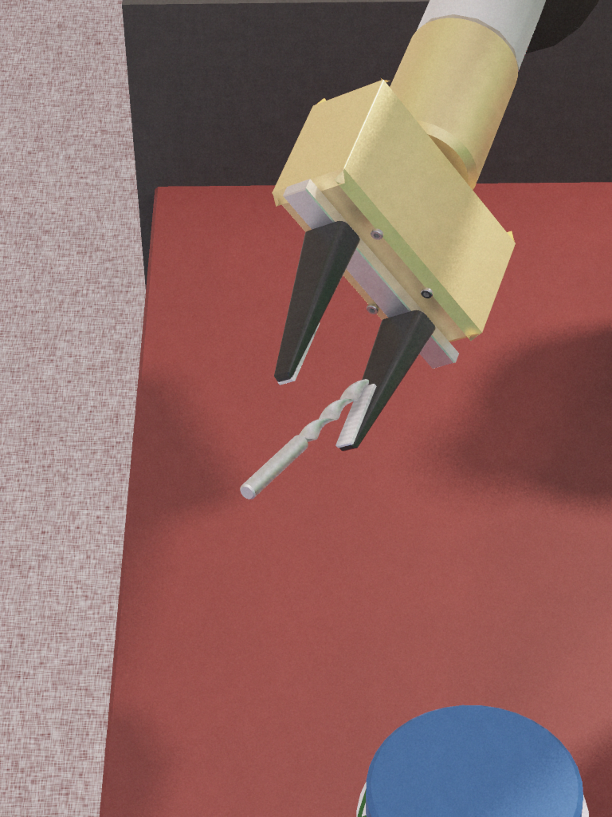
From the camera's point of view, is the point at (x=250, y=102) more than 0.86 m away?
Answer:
Yep.
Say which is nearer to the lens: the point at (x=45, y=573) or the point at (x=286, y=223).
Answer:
The point at (x=286, y=223), it seems.
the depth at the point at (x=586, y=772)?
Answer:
Roughly 1.02 m.
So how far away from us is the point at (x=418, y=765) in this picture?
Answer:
It's about 0.87 m away.
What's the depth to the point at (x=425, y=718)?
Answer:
I'd say 0.89 m.
